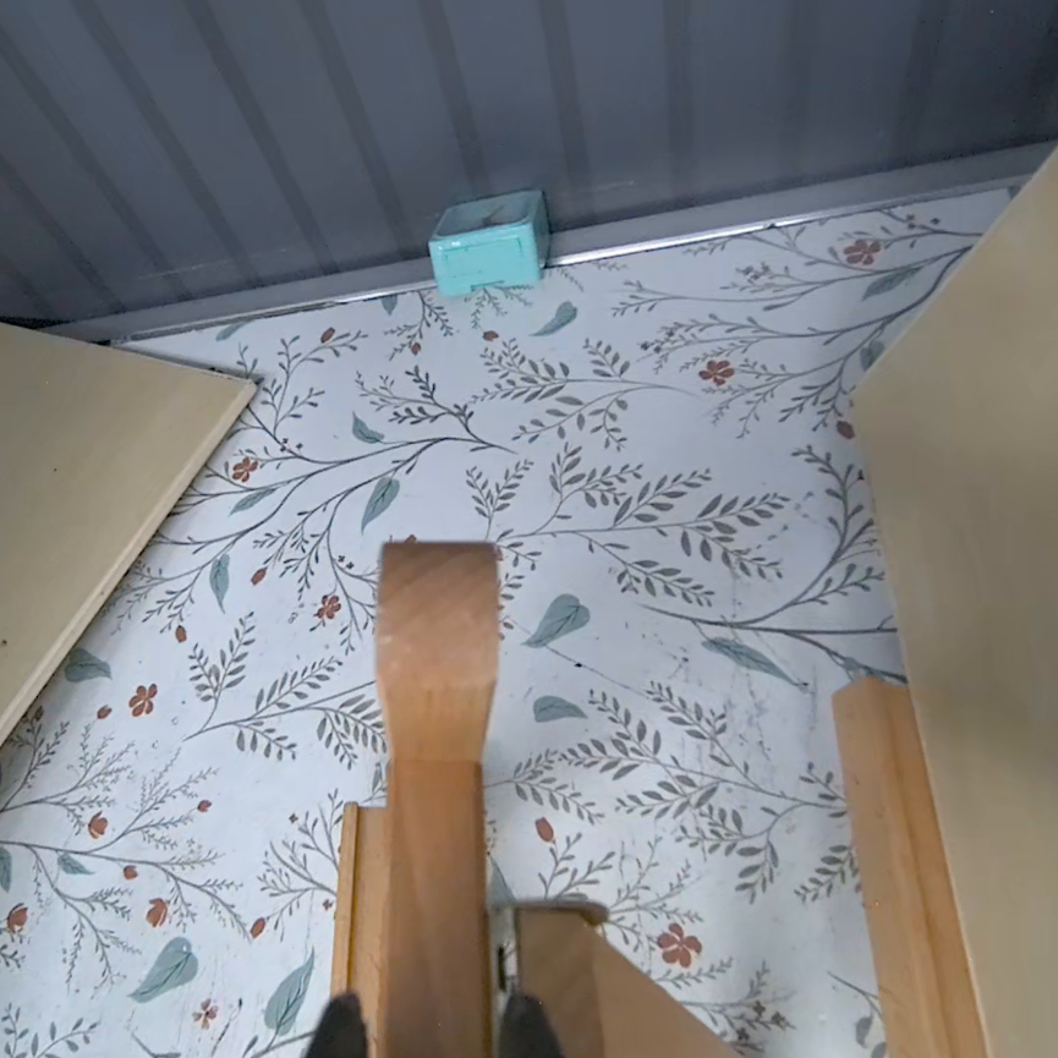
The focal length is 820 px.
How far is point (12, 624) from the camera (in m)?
0.421
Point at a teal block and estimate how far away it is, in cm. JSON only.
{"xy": [493, 234], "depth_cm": 43.9}
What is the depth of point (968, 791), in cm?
23.6
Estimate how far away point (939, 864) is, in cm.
24.4
